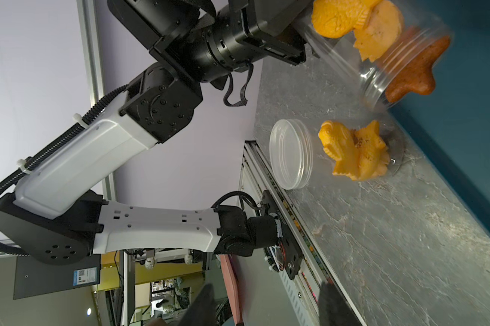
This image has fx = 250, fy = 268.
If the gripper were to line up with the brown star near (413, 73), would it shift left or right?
Right

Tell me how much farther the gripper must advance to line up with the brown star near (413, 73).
Approx. 10.0 centimeters

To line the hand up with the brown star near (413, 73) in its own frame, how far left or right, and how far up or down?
Right by 9.1 centimeters, up by 6.2 centimeters

